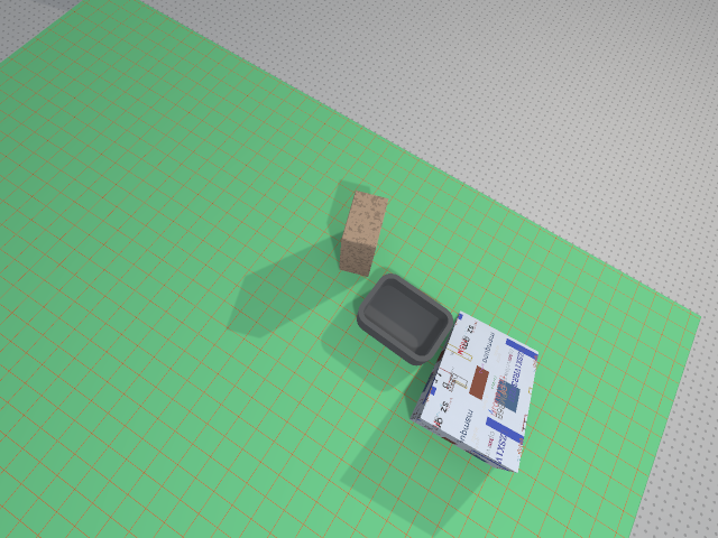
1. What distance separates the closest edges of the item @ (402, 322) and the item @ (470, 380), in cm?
around 0.5 centimeters
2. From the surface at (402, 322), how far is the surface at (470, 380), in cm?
around 10.2 centimeters
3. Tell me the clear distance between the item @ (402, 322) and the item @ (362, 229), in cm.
around 1.7 centimeters
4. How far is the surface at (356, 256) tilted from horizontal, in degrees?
around 90°
